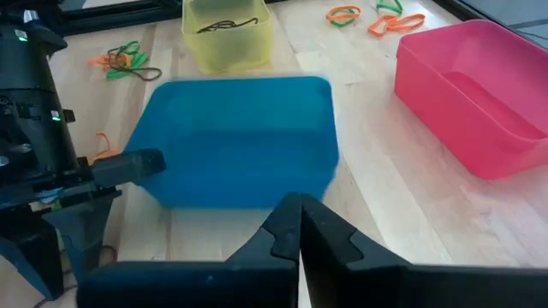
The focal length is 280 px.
The camera is separated from the point at (x=375, y=101) by 36.2cm.
The Euclidean distance from the yellow basket seen at (x=228, y=34) to the point at (x=402, y=25) measures 30.8cm.
The yellow basket seen at (x=228, y=34) is at a depth of 38.1cm.
The point at (x=375, y=101) lies at a distance from the point at (x=250, y=180) of about 21.9cm.
The segment joining the point at (x=460, y=249) and the point at (x=152, y=216) has a length of 28.2cm.
The estimated depth of the point at (x=250, y=180) from the camera is 23.2cm.
The camera depth at the point at (x=152, y=216) is 27.5cm.
Looking through the camera, the point at (x=402, y=25) is about 47.9cm away.
